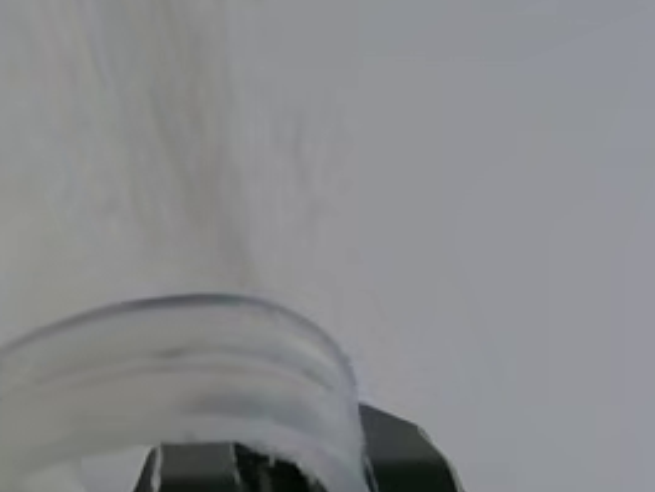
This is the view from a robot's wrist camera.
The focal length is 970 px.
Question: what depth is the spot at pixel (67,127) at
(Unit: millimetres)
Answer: 623 mm

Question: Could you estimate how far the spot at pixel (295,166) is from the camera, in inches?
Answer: 24.6 in

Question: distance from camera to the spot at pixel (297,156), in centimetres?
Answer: 62.1 cm

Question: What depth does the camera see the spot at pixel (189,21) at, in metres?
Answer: 0.580 m

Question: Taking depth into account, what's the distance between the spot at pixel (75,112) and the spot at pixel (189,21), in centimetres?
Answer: 9.9 cm

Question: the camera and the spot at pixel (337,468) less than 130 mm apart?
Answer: yes

